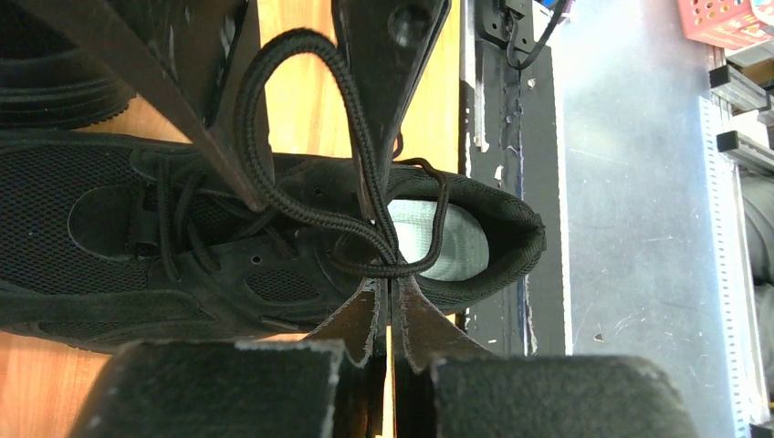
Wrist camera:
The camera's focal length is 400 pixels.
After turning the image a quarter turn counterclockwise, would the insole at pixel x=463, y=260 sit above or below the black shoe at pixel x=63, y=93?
Above.
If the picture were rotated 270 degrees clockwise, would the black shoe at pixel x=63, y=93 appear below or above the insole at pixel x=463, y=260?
Below.
